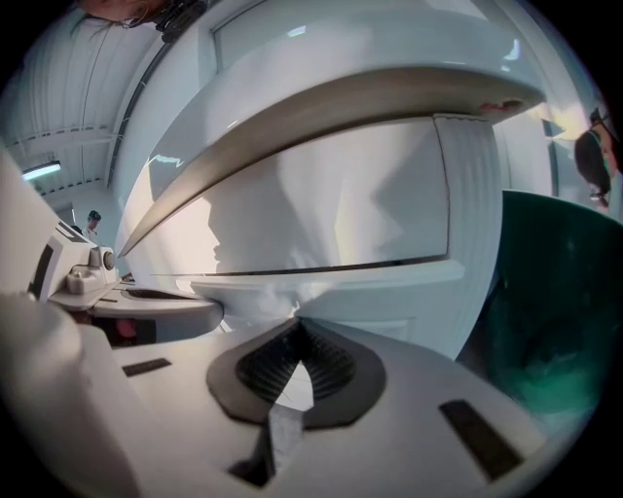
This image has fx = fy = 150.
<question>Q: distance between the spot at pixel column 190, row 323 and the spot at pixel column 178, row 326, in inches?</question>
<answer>Best guess: 0.4 inches.</answer>
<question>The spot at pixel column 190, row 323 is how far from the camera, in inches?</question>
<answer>The spot at pixel column 190, row 323 sits about 3.5 inches away.</answer>
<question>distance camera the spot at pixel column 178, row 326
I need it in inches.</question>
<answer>Roughly 3.2 inches from the viewpoint.</answer>
